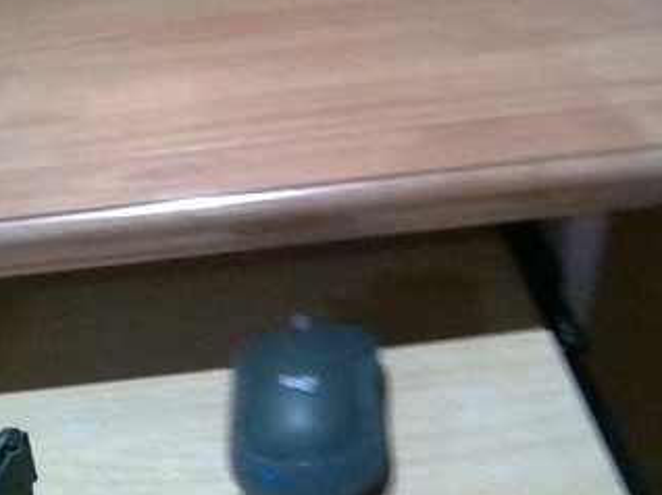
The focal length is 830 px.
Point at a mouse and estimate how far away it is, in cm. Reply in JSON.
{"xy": [307, 421], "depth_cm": 27.3}
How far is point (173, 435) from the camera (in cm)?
31.6
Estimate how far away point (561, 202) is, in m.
0.30
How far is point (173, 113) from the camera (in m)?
0.38
